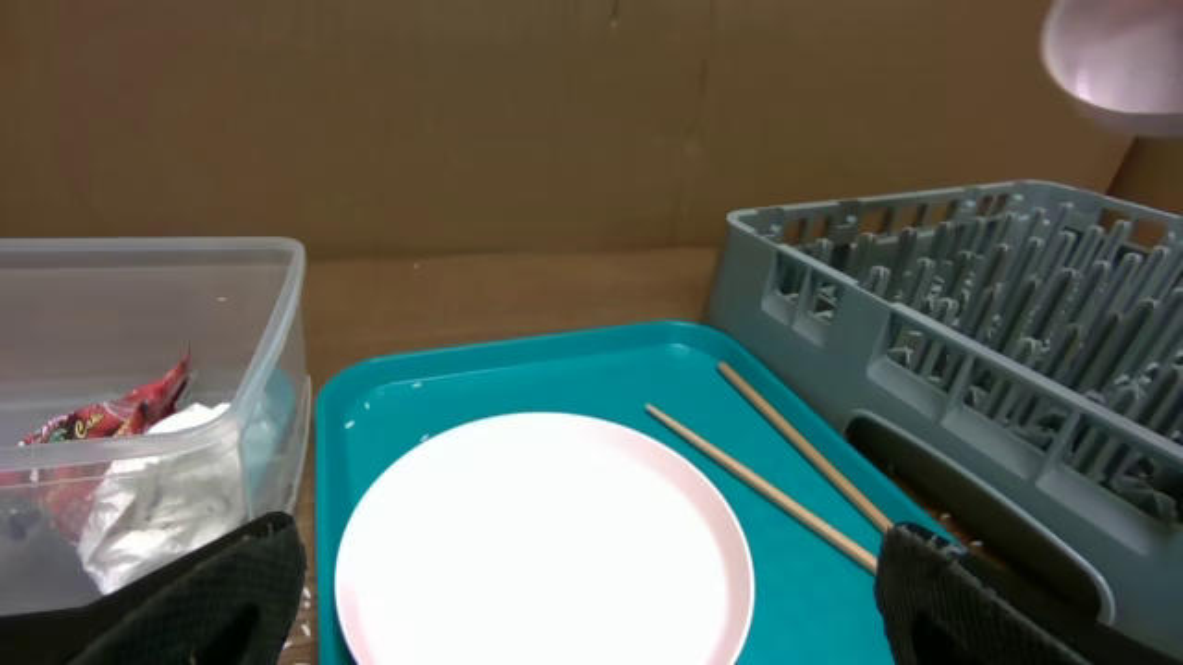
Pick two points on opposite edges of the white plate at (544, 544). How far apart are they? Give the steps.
True span: about 18.6 cm
Edges: (342, 539), (745, 539)
Span in pixels = 745 - 342 = 403 px
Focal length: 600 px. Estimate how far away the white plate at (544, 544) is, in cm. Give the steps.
Distance from the camera = focal length * true span / span in pixels = 600 * 18.6 / 403 = 27.7 cm
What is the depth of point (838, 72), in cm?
62.1
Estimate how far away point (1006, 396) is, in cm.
31.2
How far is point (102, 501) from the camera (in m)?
0.216
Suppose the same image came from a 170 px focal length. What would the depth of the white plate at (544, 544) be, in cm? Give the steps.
Distance from the camera = focal length * true span / span in pixels = 170 * 18.6 / 403 = 7.8 cm
